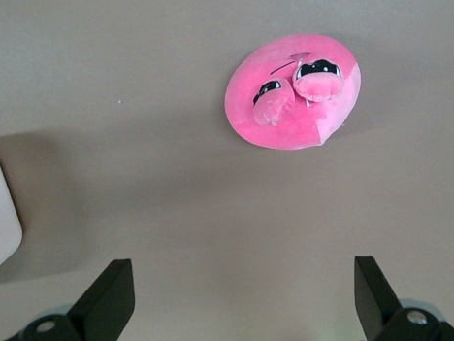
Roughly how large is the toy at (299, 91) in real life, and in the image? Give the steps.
Actual span ≈ 17.6 cm
Opposite edges: (226, 91), (358, 91)
Span in pixels = 358 - 226 = 132 px
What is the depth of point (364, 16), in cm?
56.2
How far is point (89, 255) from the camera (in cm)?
65.9
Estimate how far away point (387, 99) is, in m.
0.588
